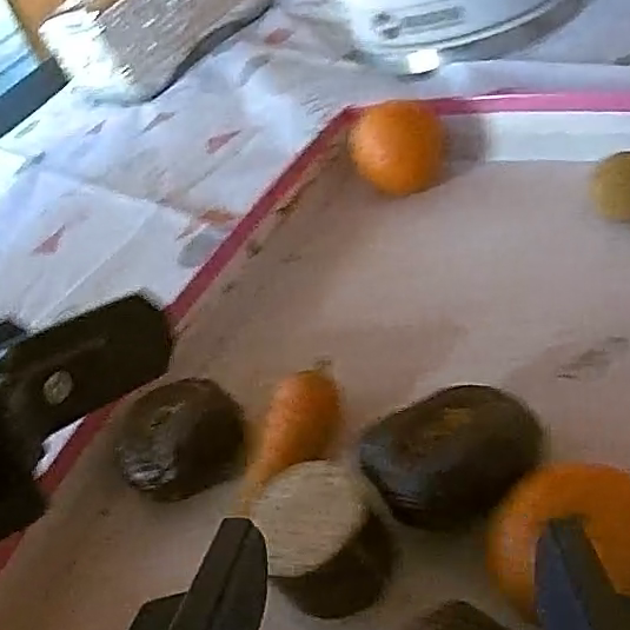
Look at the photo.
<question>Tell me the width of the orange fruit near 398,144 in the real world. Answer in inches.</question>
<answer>1.5 in</answer>
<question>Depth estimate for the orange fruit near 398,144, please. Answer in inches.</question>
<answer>11.4 in</answer>
